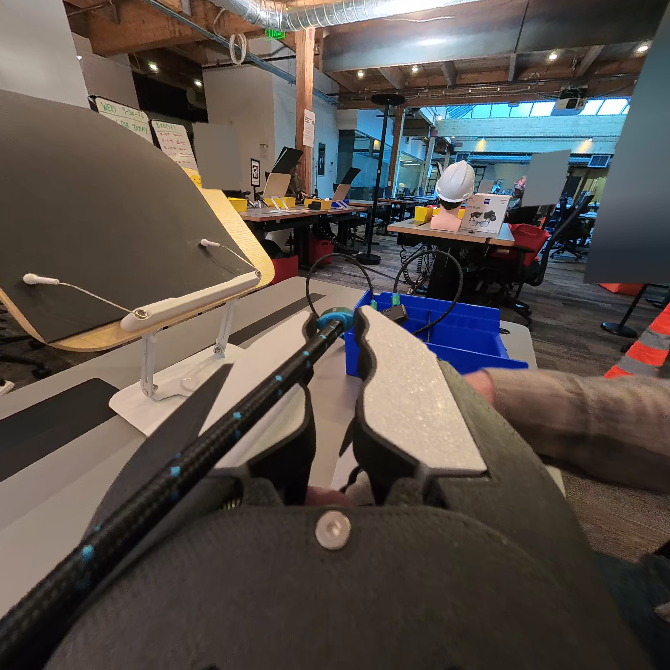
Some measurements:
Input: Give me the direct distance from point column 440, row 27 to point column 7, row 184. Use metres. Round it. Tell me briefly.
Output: ~4.80 m
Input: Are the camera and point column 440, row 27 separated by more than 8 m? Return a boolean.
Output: false
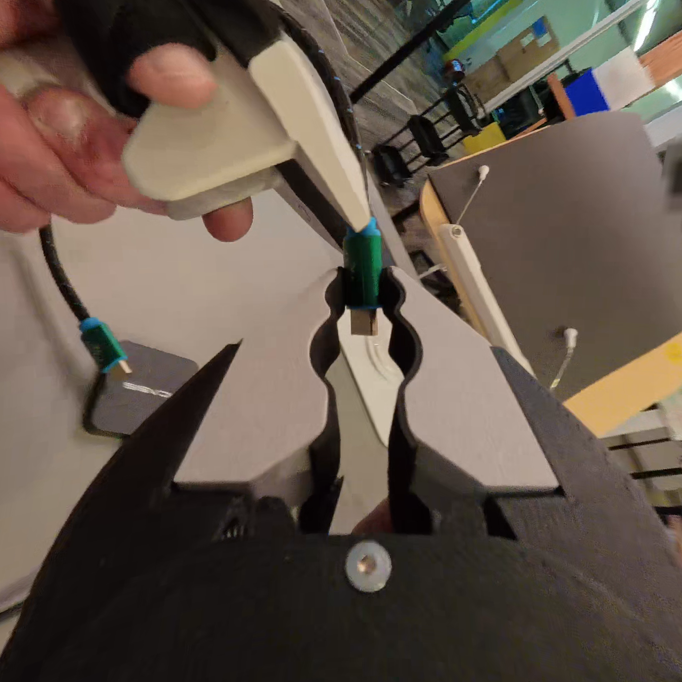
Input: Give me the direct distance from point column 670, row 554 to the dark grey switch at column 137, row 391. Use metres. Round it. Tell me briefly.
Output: ~0.28 m
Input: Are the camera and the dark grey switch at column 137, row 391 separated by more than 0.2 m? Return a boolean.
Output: true
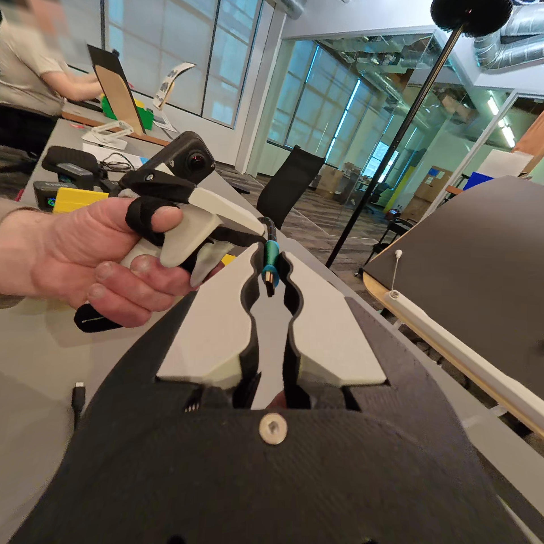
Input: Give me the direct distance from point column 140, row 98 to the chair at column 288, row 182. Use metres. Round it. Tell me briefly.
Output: ~4.22 m
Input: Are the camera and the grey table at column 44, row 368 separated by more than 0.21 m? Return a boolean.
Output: true
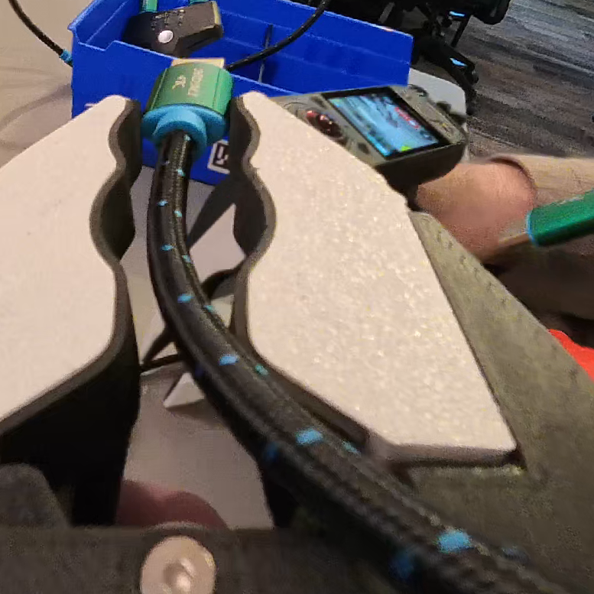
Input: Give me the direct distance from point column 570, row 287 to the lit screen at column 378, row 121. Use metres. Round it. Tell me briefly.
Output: ~0.18 m
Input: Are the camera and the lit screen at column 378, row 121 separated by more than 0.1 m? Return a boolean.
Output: true
